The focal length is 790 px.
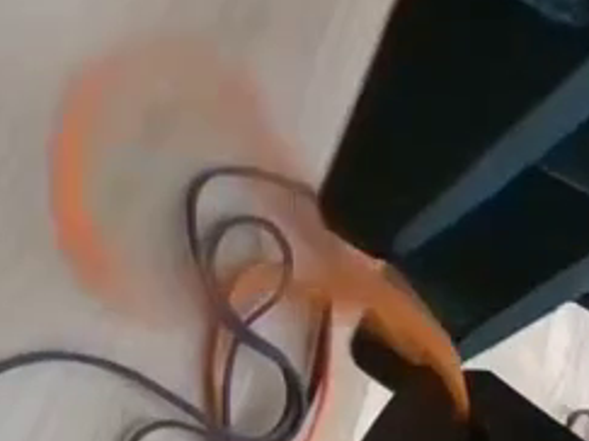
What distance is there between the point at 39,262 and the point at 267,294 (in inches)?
2.80

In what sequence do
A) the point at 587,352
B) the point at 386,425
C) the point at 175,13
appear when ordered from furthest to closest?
1. the point at 587,352
2. the point at 175,13
3. the point at 386,425

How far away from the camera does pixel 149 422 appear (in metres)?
0.22

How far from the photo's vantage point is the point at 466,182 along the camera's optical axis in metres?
0.09

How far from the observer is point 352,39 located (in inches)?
10.91

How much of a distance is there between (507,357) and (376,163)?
0.830ft

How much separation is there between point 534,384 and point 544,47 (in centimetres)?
27.1

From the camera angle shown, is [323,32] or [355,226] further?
[323,32]

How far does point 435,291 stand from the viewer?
120 millimetres

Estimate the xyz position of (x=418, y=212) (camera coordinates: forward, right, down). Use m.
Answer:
(0.087, 0.014, -0.001)

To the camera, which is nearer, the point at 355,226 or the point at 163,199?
the point at 355,226

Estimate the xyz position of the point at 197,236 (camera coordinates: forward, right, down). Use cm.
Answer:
(23.5, -2.7, 0.5)

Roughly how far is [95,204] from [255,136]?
0.185 ft

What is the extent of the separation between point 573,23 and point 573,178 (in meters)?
0.05

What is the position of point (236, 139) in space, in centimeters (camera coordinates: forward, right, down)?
(24.6, -1.7, -2.4)

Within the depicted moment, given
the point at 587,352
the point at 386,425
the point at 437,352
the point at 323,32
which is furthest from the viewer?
the point at 587,352

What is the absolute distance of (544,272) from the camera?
122mm

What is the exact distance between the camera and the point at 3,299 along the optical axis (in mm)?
202

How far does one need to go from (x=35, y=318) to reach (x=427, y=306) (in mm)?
123

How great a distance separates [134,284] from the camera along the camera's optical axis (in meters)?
0.22

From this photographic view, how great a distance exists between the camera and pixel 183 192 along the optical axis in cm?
23.3

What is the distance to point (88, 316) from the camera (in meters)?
0.21

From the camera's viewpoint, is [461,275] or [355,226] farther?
[461,275]
